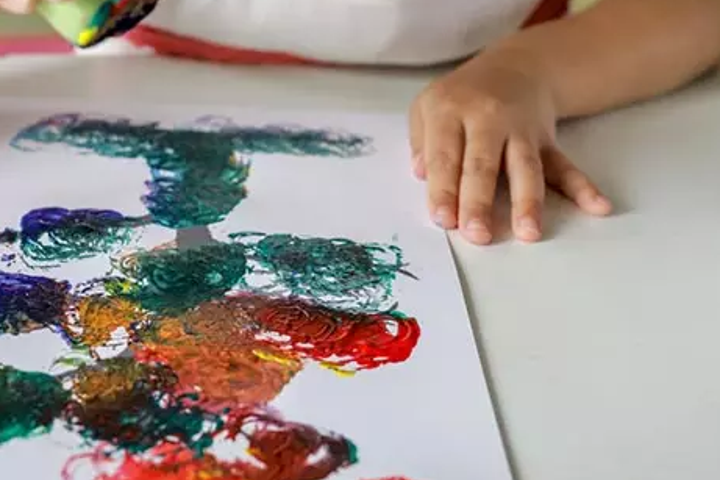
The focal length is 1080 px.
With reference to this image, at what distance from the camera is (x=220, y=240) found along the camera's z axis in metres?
0.47

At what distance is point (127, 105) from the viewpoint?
24.0 inches

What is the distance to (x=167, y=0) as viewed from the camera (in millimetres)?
713

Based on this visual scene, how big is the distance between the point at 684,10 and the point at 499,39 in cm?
12

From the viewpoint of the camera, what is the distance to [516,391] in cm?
39

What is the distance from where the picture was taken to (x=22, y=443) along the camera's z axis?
35 cm

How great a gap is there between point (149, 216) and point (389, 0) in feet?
0.97

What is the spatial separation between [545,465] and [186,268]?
0.17 metres

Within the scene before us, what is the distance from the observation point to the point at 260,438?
0.36m

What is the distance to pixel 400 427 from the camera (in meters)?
0.37

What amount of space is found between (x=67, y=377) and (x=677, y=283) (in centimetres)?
26

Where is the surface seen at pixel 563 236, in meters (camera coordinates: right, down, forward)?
(0.09, 0.00, 0.50)

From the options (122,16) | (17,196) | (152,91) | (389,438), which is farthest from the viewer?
(152,91)

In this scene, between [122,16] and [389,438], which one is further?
[122,16]

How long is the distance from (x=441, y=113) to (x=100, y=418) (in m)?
0.28

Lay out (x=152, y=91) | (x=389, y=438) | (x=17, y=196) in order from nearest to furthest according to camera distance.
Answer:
(x=389, y=438), (x=17, y=196), (x=152, y=91)

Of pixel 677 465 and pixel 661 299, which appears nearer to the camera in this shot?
pixel 677 465

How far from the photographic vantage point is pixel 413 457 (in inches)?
13.9

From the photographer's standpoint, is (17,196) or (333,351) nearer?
(333,351)

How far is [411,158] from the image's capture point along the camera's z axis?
56 cm

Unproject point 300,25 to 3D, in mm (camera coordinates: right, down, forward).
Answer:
(-40, -143, 715)

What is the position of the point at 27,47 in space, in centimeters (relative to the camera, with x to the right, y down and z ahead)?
(-31, -18, 100)

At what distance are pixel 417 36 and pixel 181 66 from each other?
6.2 inches
